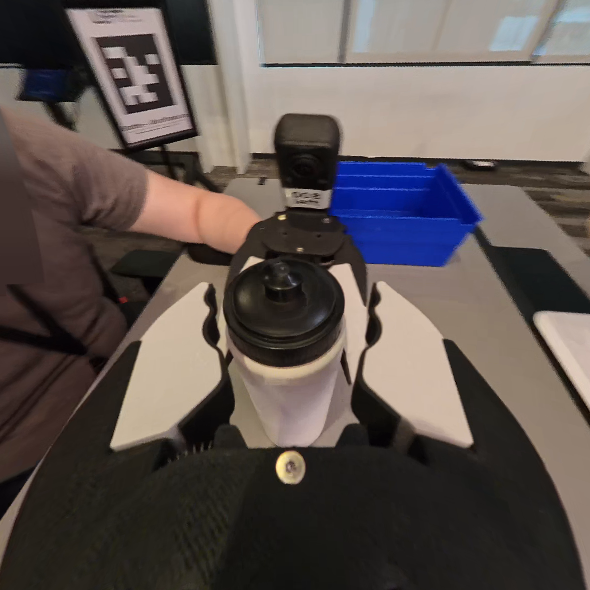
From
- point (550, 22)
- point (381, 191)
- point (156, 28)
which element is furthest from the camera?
point (550, 22)

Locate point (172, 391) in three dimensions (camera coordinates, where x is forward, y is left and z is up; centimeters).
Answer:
(7.0, 3.5, -2.7)

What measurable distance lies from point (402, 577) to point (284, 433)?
0.595 ft

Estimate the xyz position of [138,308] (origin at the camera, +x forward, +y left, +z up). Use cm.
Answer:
(57.6, 36.5, -3.3)

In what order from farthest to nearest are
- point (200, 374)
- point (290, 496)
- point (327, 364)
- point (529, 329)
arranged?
point (529, 329)
point (327, 364)
point (200, 374)
point (290, 496)

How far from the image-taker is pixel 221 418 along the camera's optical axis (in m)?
0.074

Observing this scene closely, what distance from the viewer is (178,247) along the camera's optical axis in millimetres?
1778

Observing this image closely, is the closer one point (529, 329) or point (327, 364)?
point (327, 364)

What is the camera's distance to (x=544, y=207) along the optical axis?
198.1cm

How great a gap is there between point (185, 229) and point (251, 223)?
0.439 feet

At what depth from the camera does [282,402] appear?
15.4 cm

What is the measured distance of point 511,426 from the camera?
2.43 inches

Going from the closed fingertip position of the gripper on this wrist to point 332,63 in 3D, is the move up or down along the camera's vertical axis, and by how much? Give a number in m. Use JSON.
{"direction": "up", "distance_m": 2.014}

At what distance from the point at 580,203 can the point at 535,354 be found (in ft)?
8.987

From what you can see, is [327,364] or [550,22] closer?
[327,364]

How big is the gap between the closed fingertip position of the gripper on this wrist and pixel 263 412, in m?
0.105

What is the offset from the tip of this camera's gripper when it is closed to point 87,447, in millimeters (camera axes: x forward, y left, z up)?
(-88, 46, -41)

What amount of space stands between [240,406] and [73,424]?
25.0cm

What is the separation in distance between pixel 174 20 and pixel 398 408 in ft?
5.036

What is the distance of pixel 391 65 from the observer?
2.117 metres

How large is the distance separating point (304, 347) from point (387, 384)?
49mm

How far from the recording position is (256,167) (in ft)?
8.642

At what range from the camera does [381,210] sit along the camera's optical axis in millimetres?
568

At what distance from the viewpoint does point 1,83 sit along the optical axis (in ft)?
6.910

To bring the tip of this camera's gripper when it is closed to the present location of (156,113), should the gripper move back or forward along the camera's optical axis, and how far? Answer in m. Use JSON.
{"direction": "forward", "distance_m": 0.592}

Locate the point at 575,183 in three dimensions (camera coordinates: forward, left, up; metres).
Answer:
(2.251, -2.553, 1.013)

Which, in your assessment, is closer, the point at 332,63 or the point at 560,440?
the point at 560,440
